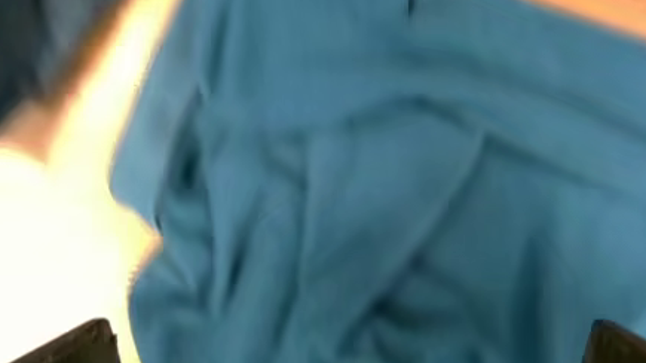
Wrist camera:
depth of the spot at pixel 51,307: 13 in
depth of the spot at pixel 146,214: 12 in
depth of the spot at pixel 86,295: 13 in
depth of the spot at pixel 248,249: 13 in
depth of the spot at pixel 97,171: 13 in
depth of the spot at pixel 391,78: 11 in
